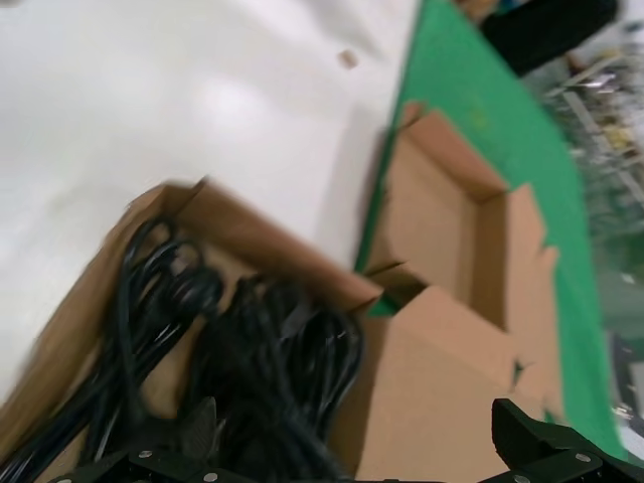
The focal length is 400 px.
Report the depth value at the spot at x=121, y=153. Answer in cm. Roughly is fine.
The depth is 30 centimetres.
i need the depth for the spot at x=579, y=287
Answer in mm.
742 millimetres.
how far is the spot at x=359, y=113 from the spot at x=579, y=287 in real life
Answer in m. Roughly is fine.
I get 0.56 metres.
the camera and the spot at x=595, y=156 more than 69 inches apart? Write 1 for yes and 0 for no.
1
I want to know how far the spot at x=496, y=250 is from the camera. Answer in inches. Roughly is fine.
The depth is 21 inches.
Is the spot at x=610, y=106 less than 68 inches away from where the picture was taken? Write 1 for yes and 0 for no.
0
